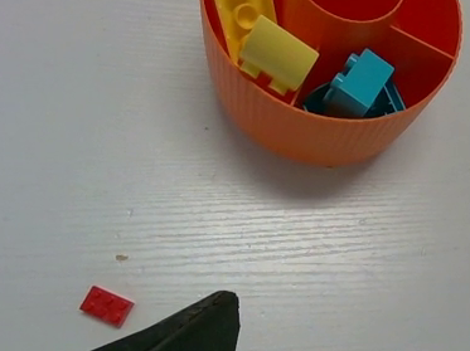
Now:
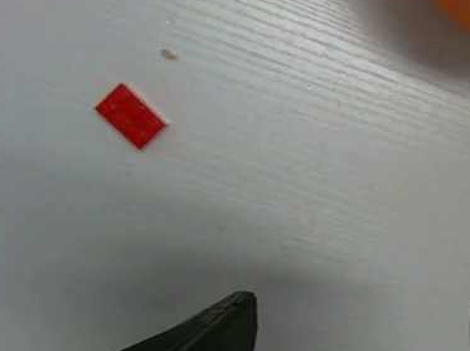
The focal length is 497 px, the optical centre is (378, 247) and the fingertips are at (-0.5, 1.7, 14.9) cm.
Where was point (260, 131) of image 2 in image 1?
[199, 284]
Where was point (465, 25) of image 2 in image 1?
[308, 163]
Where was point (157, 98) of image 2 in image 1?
[121, 287]
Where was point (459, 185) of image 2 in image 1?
[359, 266]
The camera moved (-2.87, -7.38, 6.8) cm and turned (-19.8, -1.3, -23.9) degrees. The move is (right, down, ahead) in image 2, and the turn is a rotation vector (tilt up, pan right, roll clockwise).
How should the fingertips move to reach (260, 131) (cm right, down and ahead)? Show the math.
Same point in image 1: (199, 284)
Lens distortion: small
Without the rotation = (199, 284) rotated by (19.8, 1.3, 23.9) degrees = (238, 35)
Shift in y = 35 - 131 = -96 px
Pixels from centre = 35 - 247 = -212 px
Depth = (focal length * move down - pixels from centre * move ahead) / shift = (497 * (-7.38) - (-212) * 6.8) / (-96) = (-3667.86 - (-1441.6)) / (-96) = -2226.26 / (-96) = 23.2 cm
Right of the camera = (x - centre x) * depth / focal length = (260 - 378) * 23.2 / 497 = -5.5 cm
Down from the camera = (y - centre y) * depth / focal length = (131 - 247) * 23.2 / 497 = -5.4 cm
From the fingertips = (right, down, depth) - fingertips = (-5.5, -5.4, 23.2) - (-0.5, 1.7, 14.9) = (-5.0, -7.1, 8.3) cm
Is that point where the fingertips would close? no
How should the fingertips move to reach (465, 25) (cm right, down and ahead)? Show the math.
Same point in image 1: (308, 163)
Lens distortion: small
Without the rotation = (308, 163) rotated by (19.8, 1.3, 23.9) degrees = (395, -50)
Shift in y = -50 - 25 = -75 px
Pixels from centre = -50 - 247 = -297 px
Depth = (focal length * move down - pixels from centre * move ahead) / shift = (497 * (-7.38) - (-297) * 6.8) / (-75) = (-3667.86 - (-2019.6)) / (-75) = -1648.26 / (-75) = 22.0 cm
Right of the camera = (x - centre x) * depth / focal length = (465 - 378) * 22.0 / 497 = 3.9 cm
Down from the camera = (y - centre y) * depth / focal length = (25 - 247) * 22.0 / 497 = -9.8 cm
From the fingertips = (right, down, depth) - fingertips = (3.9, -9.8, 22.0) - (-0.5, 1.7, 14.9) = (4.4, -11.5, 7.1) cm
Is that point where the fingertips would close? no
